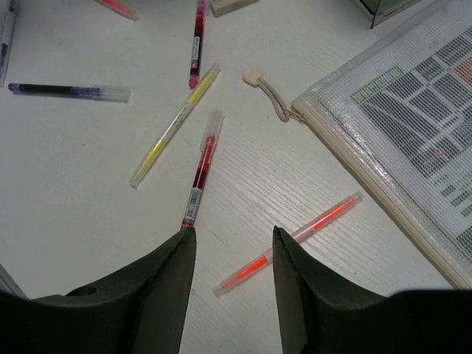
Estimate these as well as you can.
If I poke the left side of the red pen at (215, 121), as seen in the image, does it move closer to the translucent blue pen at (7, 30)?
no

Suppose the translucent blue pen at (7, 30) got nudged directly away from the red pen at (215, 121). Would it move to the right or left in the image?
left

